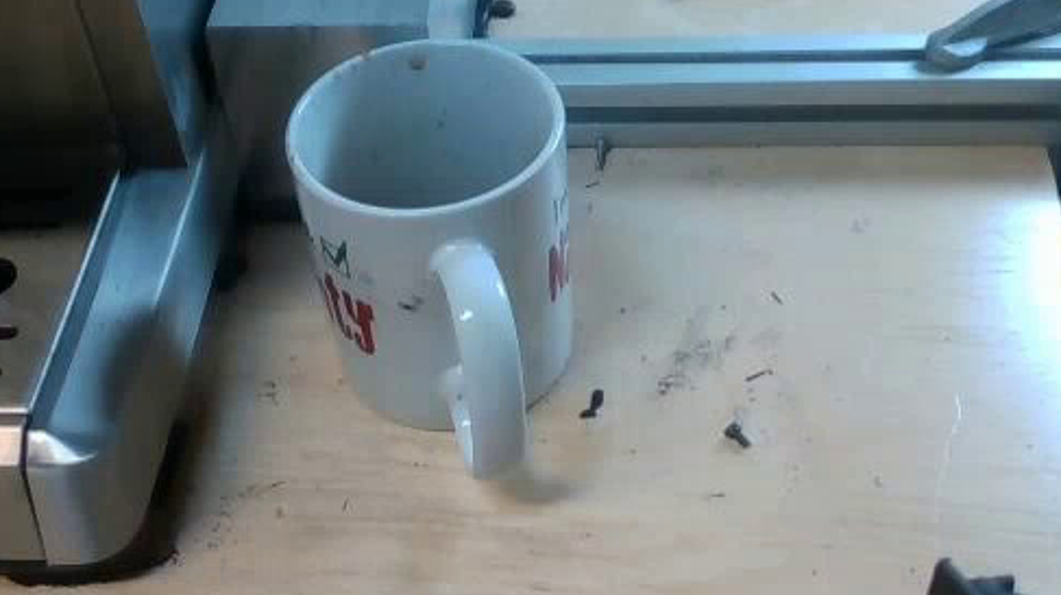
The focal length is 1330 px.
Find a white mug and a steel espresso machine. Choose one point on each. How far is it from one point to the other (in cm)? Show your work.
White mug: at (428, 144), depth ≈ 44.1 cm
Steel espresso machine: at (1, 162), depth ≈ 45.8 cm
Gap across the image ≈ 14.6 cm
Depth gap = 45.8 − 44.1 = 1.7 cm
Total distance = √(gap across the image² + depth gap²) = √(14.6² + 1.7²) = 14.7 cm
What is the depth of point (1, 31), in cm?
42.1
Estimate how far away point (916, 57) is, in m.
0.514
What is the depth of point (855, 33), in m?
0.568
